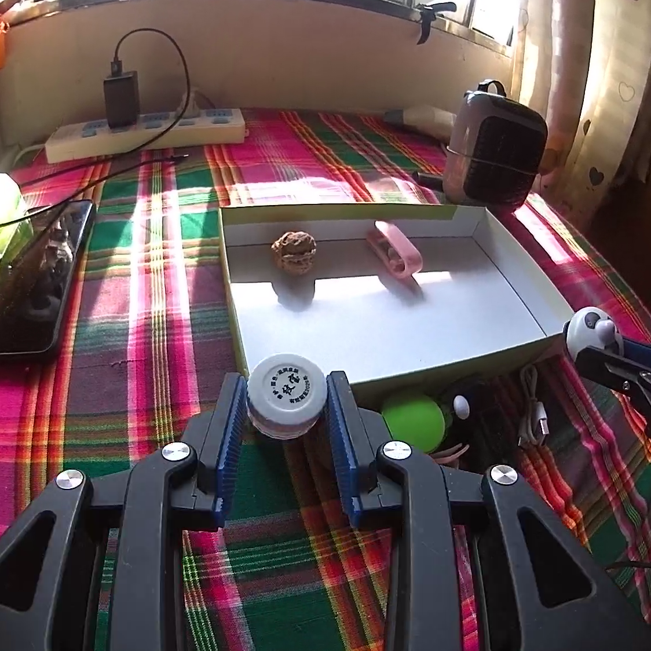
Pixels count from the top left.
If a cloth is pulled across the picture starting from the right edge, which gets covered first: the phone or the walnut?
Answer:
the walnut
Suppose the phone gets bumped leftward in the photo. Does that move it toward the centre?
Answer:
no
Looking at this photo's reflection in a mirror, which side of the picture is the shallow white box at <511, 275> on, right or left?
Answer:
left
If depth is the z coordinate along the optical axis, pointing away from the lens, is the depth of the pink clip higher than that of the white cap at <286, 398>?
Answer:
yes
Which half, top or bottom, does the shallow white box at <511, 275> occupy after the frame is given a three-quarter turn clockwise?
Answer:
top
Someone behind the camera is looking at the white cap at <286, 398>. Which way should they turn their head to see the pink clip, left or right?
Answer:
right
